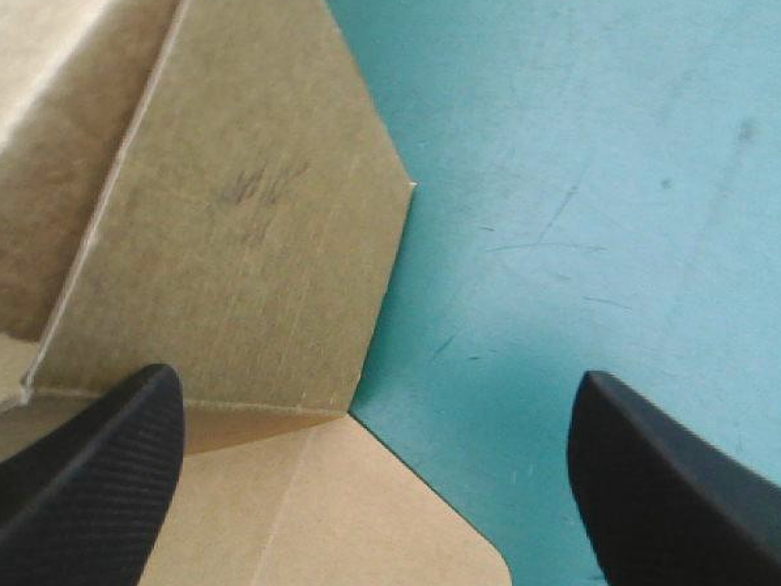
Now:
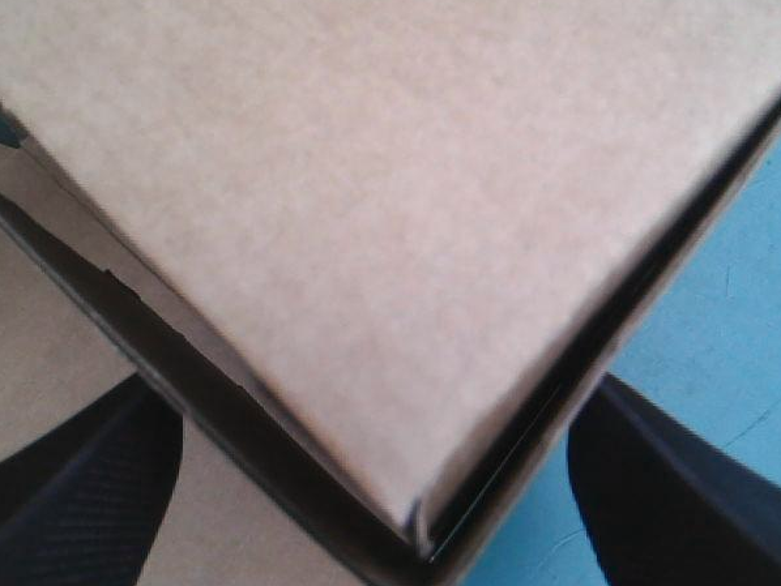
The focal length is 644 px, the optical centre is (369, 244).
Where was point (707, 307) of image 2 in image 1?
[496, 119]
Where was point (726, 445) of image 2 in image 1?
[541, 231]
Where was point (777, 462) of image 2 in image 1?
[587, 230]
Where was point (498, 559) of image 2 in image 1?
[380, 393]
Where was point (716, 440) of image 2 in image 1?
[531, 230]
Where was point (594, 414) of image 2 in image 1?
on the gripper
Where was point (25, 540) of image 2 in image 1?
on the gripper
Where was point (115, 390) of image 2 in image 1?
on the gripper
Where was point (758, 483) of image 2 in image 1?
on the gripper
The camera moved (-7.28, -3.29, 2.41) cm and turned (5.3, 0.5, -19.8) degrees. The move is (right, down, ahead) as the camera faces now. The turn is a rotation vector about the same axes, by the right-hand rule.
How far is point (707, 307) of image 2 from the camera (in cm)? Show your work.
Same point in image 1: (496, 119)
Lens distortion: small
Corrected for the turn = (496, 119) rotated by (-5.3, -0.5, 19.8) degrees = (513, 227)
Disparity in x = 513 - 707 = -194 px
Pixels from centre = 513 - 369 = 144 px
Depth = (focal length * move right - pixels from centre * move ahead) / disparity = (644 * (-7.28) - 144 * 2.41) / (-194) = (-4688.32 - 347.04) / (-194) = -5035.36 / (-194) = 26.0 cm
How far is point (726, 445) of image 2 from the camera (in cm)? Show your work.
Same point in image 1: (541, 231)
Lens distortion: small
Corrected for the turn = (541, 231) rotated by (-5.3, -0.5, 19.8) degrees = (520, 348)
Disparity in x = 520 - 726 = -206 px
Pixels from centre = 520 - 369 = 151 px
Depth = (focal length * move right - pixels from centre * move ahead) / disparity = (644 * (-7.28) - 151 * 2.41) / (-206) = (-4688.32 - 363.91) / (-206) = -5052.23 / (-206) = 24.5 cm
